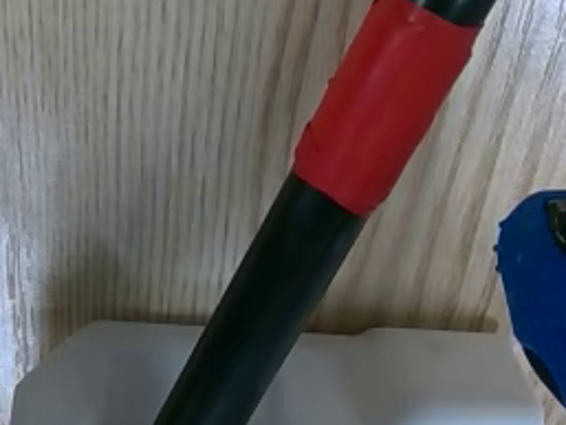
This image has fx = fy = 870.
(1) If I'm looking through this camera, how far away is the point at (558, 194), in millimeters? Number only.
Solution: 104
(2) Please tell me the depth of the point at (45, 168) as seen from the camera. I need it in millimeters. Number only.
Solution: 132
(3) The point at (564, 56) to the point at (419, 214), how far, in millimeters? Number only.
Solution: 33
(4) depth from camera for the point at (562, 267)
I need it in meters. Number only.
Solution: 0.097
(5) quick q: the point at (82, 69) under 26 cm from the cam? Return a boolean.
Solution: True
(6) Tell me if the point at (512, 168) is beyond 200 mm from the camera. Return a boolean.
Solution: False
